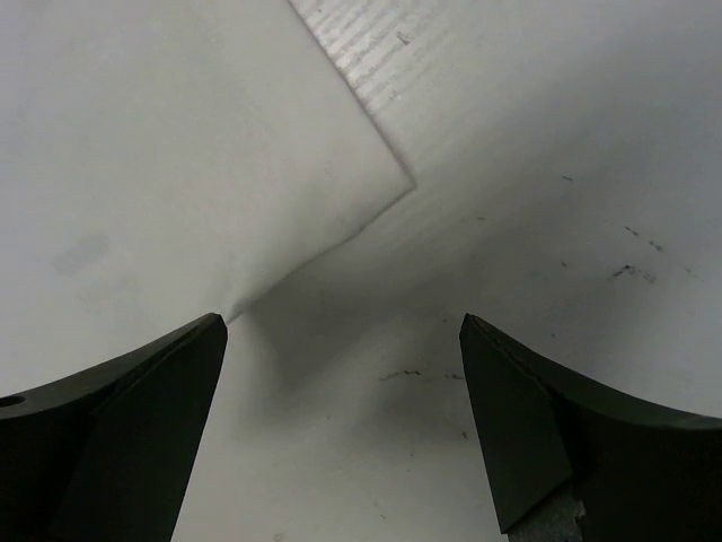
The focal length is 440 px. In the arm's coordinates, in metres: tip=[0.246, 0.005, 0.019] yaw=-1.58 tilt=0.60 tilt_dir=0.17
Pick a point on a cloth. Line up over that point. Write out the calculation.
Cloth: at (192, 151)
Where the gripper would land: (347, 315)
Offset right in the picture ≈ -0.053 m
Offset up in the picture ≈ 0.056 m
Picture right, in the arm's axes = (cos(yaw), sin(yaw)) = (cos(-1.58), sin(-1.58)) = (-0.009, -1.000)
Picture up, in the arm's axes = (-sin(yaw), cos(yaw)) = (1.000, -0.009)
Move = offset right × picture right + offset up × picture up = -0.053 × (-0.009, -1.000) + 0.056 × (1.000, -0.009) = (0.056, 0.052) m
Goal = tip + move = (0.246, 0.005) + (0.056, 0.052) = (0.302, 0.057) m
Distance to move = √(0.056² + 0.052²) = 0.076 m
Lined up before moving (within 0.02 m)? 0.076 ≥ 0.02, so no
